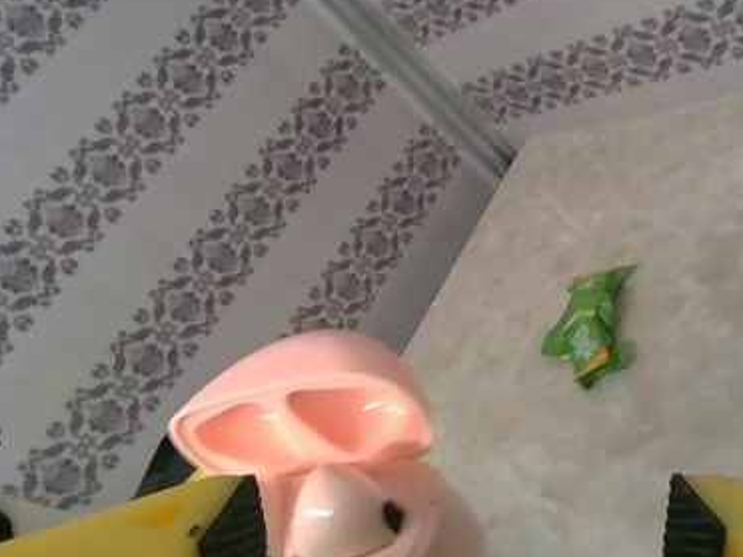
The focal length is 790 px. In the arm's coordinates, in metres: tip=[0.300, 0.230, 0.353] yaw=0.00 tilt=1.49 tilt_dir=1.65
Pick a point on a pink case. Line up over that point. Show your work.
Pink case: pixel (362, 554)
Spot straight below the gripper: below the image
Offset right in the image ≈ -0.023 m
Offset up in the image ≈ 0.008 m
Image right, in the arm's axes = (cos(yaw), sin(yaw)) = (cos(0.00), sin(0.00)) = (1.000, 0.000)
Image up, in the arm's axes = (-sin(yaw), cos(yaw)) = (0.000, 1.000)
Move = offset right * image right + offset up * image up = -0.023 * (1.000, 0.000) + 0.008 * (0.000, 1.000) = (-0.023, 0.008) m
Target = tip + move = (0.300, 0.230) + (-0.023, 0.008) = (0.277, 0.238) m
Length of the move = sqrt((-0.023)^2 + 0.008^2) = 0.024 m
Lined up before moving (within 0.02 m)? 0.024 >= 0.02, so no
